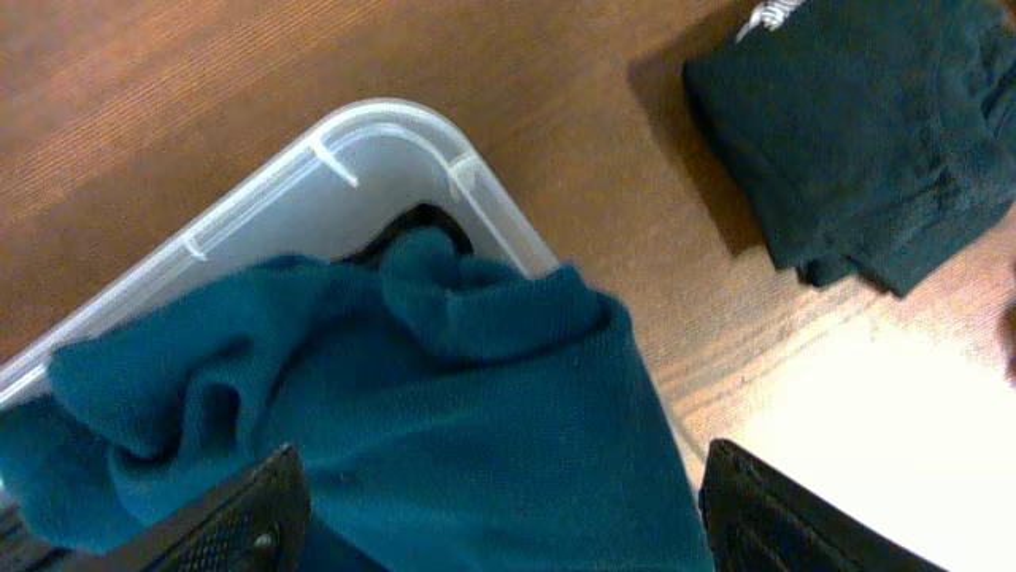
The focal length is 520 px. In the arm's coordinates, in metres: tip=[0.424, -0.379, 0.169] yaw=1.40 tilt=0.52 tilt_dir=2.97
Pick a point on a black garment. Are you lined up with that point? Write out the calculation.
Black garment: at (851, 104)
Going straight down, the gripper lands at: (506, 373)
Gap right in the image ~ 0.161 m
Gap up in the image ~ 0.130 m
Image right, in the arm's axes = (cos(yaw), sin(yaw)) = (cos(1.40), sin(1.40)) = (0.170, 0.985)
Image up, in the arm's axes = (-sin(yaw), cos(yaw)) = (-0.985, 0.170)
Move = gap right * image right + gap up * image up = 0.161 * (0.170, 0.985) + 0.130 * (-0.985, 0.170) = (-0.101, 0.181) m
Target = tip + move = (0.424, -0.379) + (-0.101, 0.181) = (0.323, -0.198) m
Length of the move = sqrt((-0.101)**2 + 0.181**2) = 0.207 m
Lined up (within 0.02 m)? 0.207 >= 0.02, so no
